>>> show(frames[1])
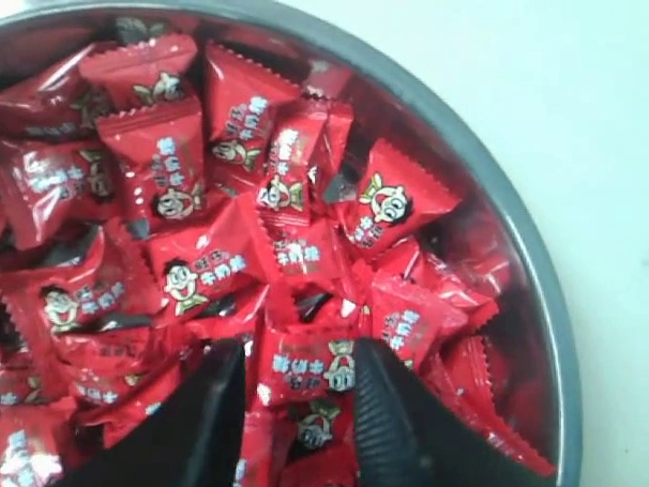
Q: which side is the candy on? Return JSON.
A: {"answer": "left"}
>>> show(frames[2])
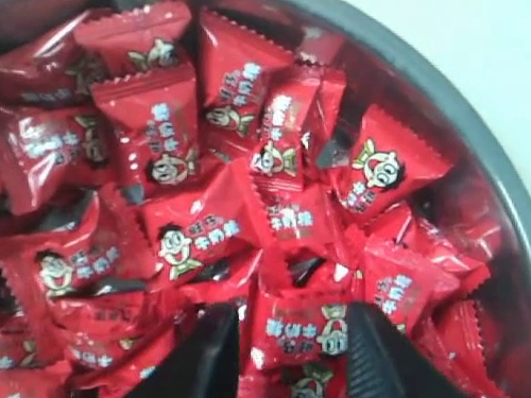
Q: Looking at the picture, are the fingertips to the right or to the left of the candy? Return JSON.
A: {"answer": "right"}
